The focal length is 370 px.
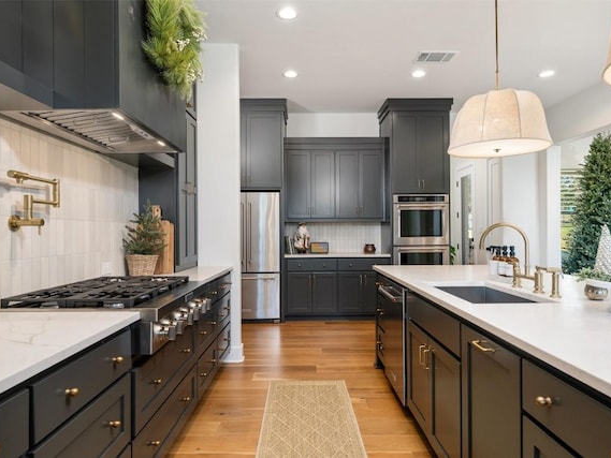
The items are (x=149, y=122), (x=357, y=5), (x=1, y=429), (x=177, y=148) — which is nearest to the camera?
(x=1, y=429)

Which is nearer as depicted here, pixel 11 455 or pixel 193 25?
pixel 11 455

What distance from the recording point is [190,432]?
2234 mm

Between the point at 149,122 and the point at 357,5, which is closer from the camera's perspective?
the point at 149,122

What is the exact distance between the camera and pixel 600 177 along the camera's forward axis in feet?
16.4

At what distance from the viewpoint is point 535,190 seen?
5.63 m

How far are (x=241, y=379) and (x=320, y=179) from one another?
3.08m

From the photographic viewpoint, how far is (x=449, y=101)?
5.04 metres

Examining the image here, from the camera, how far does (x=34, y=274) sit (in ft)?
6.14

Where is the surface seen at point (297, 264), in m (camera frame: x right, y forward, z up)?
(-0.10, 5.05, -0.48)

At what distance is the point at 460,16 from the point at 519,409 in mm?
3112

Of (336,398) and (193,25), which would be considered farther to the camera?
(336,398)

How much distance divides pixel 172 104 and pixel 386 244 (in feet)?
12.3

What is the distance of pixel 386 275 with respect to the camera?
2.88 metres

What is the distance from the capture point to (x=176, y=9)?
6.59 ft

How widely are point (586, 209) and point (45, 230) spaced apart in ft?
20.4

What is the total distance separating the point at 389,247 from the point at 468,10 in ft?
9.70

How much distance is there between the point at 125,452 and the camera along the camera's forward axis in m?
1.40

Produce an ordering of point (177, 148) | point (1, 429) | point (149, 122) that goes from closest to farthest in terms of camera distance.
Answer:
point (1, 429), point (149, 122), point (177, 148)

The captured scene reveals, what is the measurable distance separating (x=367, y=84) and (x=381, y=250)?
2351 millimetres

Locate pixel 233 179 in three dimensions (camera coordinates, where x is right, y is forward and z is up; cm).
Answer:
(-66, 346, 46)

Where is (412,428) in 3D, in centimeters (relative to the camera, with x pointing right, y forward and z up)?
(65, 228, -121)

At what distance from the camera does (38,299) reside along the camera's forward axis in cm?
159
